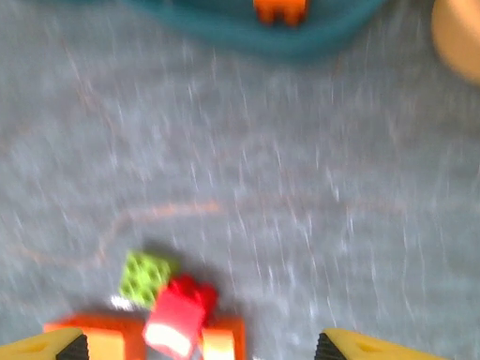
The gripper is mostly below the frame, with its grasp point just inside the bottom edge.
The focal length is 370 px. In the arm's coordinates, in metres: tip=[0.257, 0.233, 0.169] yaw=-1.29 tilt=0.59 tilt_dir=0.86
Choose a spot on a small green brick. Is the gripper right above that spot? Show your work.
Small green brick: at (149, 271)
Going straight down, the gripper lands at: (282, 269)
Error right in the picture: about -0.083 m
Error up in the picture: about -0.002 m
Picture right, in the arm's axes = (cos(yaw), sin(yaw)) = (cos(-1.29), sin(-1.29)) = (0.277, -0.961)
Picture up, in the arm's axes = (-sin(yaw), cos(yaw)) = (0.961, 0.277)
Move = error right * picture right + error up * picture up = -0.083 * (0.277, -0.961) + (-0.002) * (0.961, 0.277) = (-0.025, 0.079) m
Goal = tip + move = (0.257, 0.233) + (-0.025, 0.079) = (0.232, 0.312) m
Length of the move = sqrt((-0.025)^2 + 0.079^2) = 0.083 m
Lined up (within 0.02 m)? 0.083 >= 0.02, so no
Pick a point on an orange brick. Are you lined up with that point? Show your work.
Orange brick: at (115, 341)
Going straight down, the gripper lands at: (282, 269)
Error right in the picture: about -0.103 m
Error up in the picture: about -0.048 m
Picture right, in the arm's axes = (cos(yaw), sin(yaw)) = (cos(-1.29), sin(-1.29)) = (0.277, -0.961)
Picture up, in the arm's axes = (-sin(yaw), cos(yaw)) = (0.961, 0.277)
Move = error right * picture right + error up * picture up = -0.103 * (0.277, -0.961) + (-0.048) * (0.961, 0.277) = (-0.075, 0.086) m
Goal = tip + move = (0.257, 0.233) + (-0.075, 0.086) = (0.182, 0.319) m
Length of the move = sqrt((-0.075)^2 + 0.086^2) = 0.114 m
Lined up (within 0.02 m)? 0.114 >= 0.02, so no
